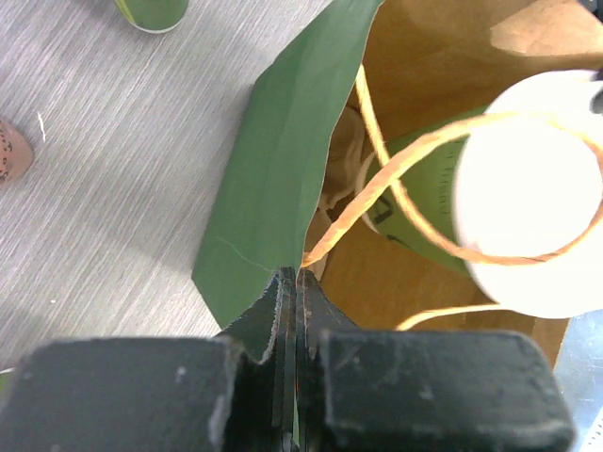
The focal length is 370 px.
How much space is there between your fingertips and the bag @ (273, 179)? About 6.3 cm.
